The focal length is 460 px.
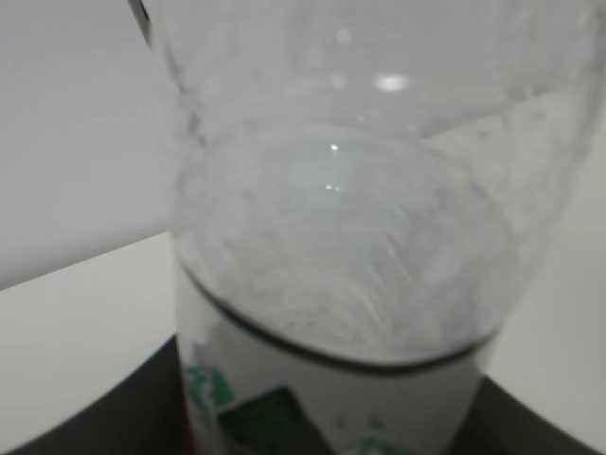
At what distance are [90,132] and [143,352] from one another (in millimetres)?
154

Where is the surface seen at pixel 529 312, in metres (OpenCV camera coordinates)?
(0.116, 0.051, 0.239)

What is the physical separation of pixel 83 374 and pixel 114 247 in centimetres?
13.0

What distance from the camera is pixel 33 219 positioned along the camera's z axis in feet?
1.155

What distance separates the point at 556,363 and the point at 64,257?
0.352 meters

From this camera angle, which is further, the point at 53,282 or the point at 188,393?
the point at 53,282

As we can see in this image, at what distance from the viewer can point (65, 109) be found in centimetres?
31.1

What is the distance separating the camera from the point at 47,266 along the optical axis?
38.1 centimetres

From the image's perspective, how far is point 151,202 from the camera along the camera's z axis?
36.9cm

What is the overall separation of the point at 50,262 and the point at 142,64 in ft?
0.602

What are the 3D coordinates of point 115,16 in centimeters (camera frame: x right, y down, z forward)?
(-11.4, -11.9, 28.6)

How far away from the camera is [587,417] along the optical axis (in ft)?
0.636

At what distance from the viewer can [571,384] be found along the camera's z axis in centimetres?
20.6

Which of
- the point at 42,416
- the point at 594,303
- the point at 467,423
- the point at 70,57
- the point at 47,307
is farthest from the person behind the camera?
the point at 47,307

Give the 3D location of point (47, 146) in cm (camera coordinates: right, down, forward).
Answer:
(-17.5, -4.5, 32.2)

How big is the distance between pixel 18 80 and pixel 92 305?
0.505 ft

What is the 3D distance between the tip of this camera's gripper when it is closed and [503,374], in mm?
139

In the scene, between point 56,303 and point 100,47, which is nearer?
point 100,47

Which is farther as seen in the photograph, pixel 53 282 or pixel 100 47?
pixel 53 282

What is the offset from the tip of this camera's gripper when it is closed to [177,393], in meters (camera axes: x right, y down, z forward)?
(-0.024, 0.000, -0.038)

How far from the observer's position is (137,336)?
292 millimetres

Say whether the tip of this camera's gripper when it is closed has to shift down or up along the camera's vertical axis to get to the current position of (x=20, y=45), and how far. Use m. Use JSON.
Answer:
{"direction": "up", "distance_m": 0.131}

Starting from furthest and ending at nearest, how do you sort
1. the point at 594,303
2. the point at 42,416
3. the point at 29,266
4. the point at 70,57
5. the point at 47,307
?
the point at 29,266, the point at 47,307, the point at 70,57, the point at 42,416, the point at 594,303

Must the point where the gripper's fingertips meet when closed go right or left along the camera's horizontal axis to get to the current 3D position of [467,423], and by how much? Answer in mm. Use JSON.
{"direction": "right", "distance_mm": 24}

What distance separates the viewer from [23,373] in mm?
291

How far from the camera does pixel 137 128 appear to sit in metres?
0.330
